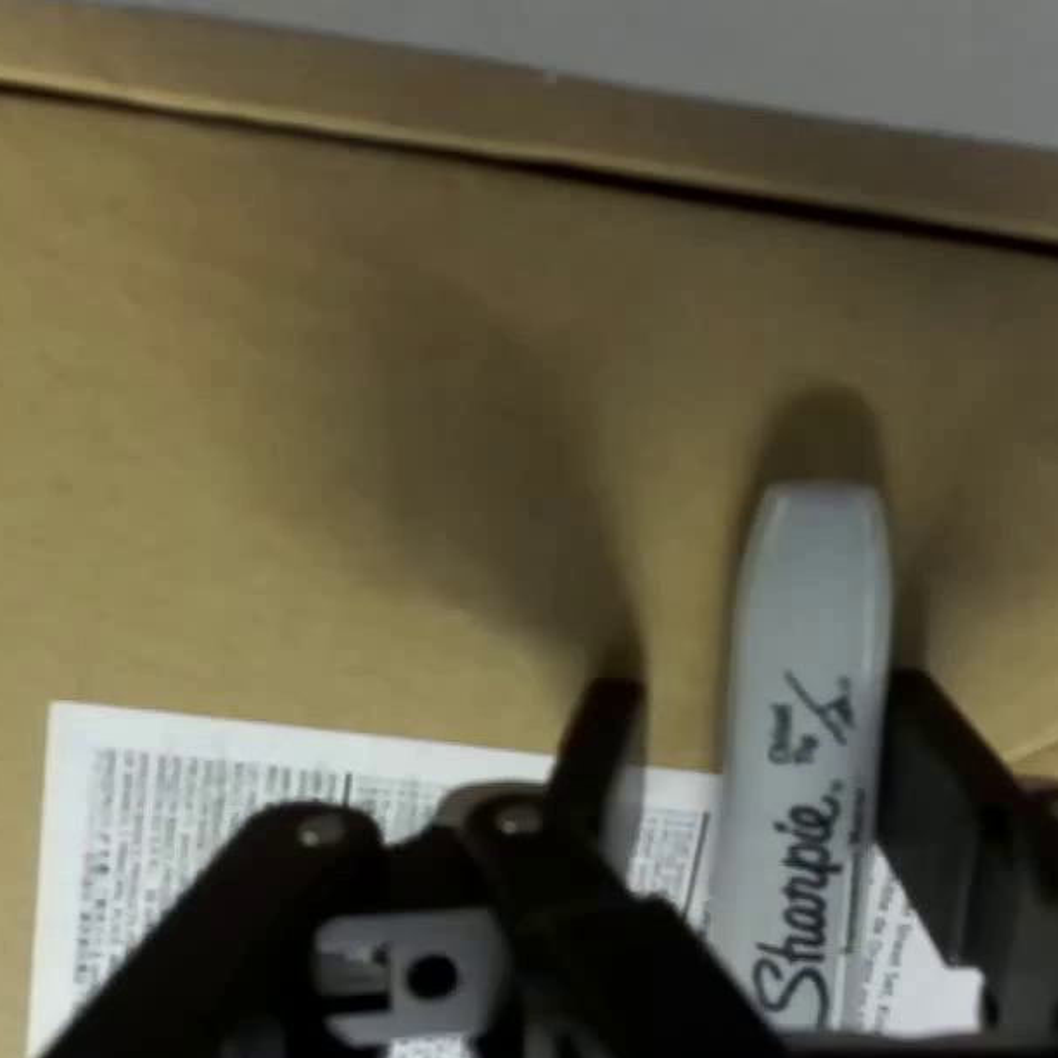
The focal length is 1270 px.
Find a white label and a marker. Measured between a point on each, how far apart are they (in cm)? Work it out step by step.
White label: pixel (158, 775), depth ≈ 15.9 cm
Marker: pixel (811, 616), depth ≈ 14.9 cm
Offset across the image ≈ 8.2 cm
Depth offset = 15.9 − 14.9 = 1.0 cm
Distance = √(offset across the image² + depth offset²) = √(8.2² + 1.0²) = 8.3 cm
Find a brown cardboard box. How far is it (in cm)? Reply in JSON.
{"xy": [127, 360], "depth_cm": 14.7}
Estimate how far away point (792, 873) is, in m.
0.153
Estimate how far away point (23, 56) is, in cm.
14.0
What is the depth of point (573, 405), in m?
0.152
